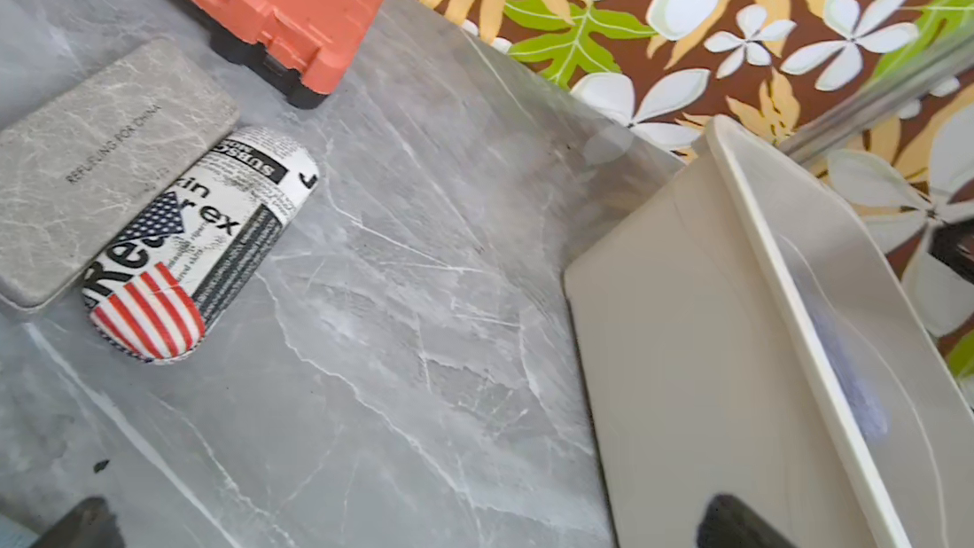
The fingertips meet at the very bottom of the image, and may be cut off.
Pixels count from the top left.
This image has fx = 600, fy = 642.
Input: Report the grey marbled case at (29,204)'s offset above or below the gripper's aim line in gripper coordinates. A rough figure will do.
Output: Move the gripper 4 centimeters down.
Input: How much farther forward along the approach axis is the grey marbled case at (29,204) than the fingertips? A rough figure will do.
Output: About 17 centimeters, forward only.
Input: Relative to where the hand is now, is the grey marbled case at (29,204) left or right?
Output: Hmm, left.
